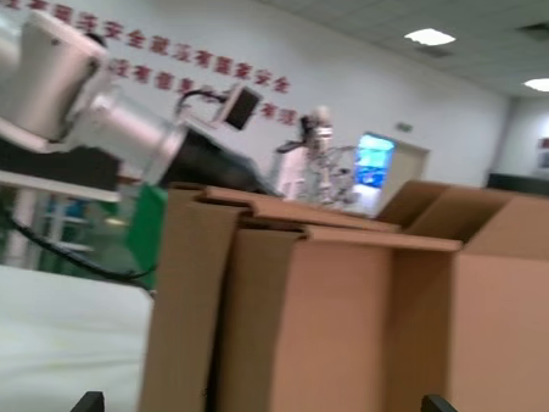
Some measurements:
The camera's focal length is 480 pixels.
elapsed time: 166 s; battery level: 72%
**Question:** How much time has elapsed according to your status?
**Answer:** The elapsed time is 166 seconds.

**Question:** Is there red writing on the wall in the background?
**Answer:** Yes, there is.

**Question:** Looking at this photo, what's the depth of the spot at (511, 268)?
**Answer:** 12.5 in

**Question:** Please report the distance between the lens and the boxes at (343, 346).
**Answer:** 11.8 in

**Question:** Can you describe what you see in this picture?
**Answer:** Open brown cardboard boxes stand in the foreground beside a white surface, with a white and black robot arm behind them and red Chinese characters on the wall of a large room.

